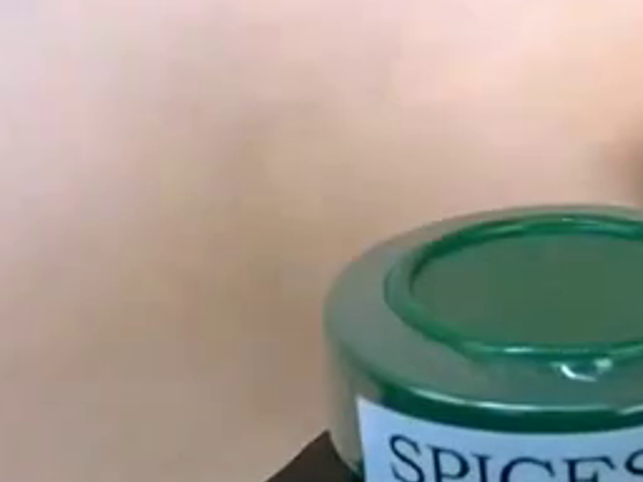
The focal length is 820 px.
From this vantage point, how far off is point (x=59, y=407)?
That's 6.8 in.
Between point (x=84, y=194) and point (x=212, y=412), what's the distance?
The distance is about 2.0 in.
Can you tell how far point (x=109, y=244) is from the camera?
It's about 6.7 in away.
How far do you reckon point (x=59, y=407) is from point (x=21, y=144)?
Around 2.1 in, point to point.
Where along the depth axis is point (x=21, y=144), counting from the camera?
It's about 6.5 in away.
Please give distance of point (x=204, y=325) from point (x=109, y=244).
It's about 1.0 in.
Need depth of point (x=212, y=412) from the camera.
The camera is 6.9 in from point (x=212, y=412).
